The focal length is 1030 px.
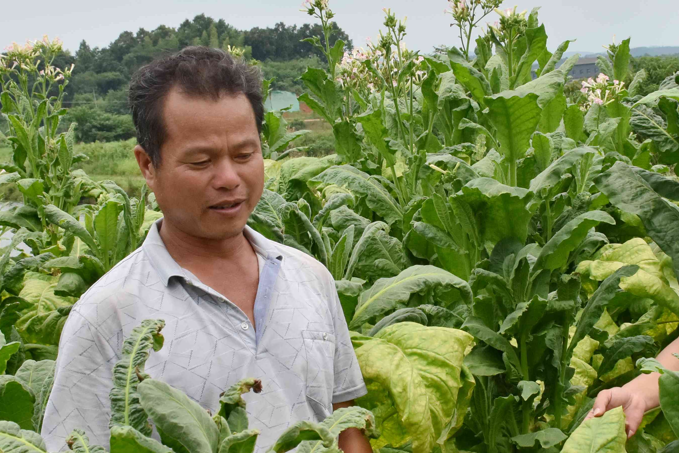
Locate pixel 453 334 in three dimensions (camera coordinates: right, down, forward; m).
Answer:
(0.28, 0.26, 2.46)

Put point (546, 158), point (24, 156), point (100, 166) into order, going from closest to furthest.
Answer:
point (546, 158) → point (24, 156) → point (100, 166)

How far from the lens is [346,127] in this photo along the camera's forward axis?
566 centimetres

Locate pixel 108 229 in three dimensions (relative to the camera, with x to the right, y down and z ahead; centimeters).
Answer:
(-67, 1, 312)

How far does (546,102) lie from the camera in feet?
11.8

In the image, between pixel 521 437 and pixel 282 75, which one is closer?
pixel 521 437

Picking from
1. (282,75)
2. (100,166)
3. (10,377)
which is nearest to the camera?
(10,377)

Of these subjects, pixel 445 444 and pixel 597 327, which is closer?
pixel 445 444

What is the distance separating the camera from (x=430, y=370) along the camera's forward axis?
2369 millimetres

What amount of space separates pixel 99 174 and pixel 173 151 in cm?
2347

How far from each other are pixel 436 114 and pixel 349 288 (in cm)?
286

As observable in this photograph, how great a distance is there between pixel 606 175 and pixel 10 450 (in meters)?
2.67

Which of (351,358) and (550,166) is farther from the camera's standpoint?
(550,166)

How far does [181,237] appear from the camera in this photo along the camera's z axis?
2.09 m

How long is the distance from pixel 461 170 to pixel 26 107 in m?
3.77

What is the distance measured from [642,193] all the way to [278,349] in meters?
1.78

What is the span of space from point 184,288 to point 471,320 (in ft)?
4.12

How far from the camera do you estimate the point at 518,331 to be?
299cm

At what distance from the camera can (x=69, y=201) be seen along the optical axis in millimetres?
6023

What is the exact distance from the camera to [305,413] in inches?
80.4

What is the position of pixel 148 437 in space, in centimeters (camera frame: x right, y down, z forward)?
(-19, 21, 106)

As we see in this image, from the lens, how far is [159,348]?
1.27 metres

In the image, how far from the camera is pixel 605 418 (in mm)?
1619
